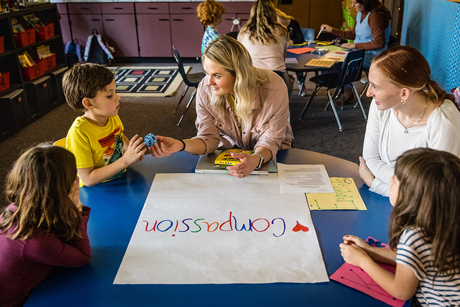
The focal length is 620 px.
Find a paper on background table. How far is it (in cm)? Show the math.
Position in the image: (222, 233)
Endpoints: (133, 233), (316, 235)
Size in the image = sqrt((316 - 133)**2 + (235 - 233)**2) = 183 px
Actual size ~ 63.3 cm
Depth = focal length * actual size / size in the image = 620 * 63.3 / 183 = 214.5 cm
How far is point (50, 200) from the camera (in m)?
1.955
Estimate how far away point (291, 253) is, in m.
2.057
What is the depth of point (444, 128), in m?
2.403
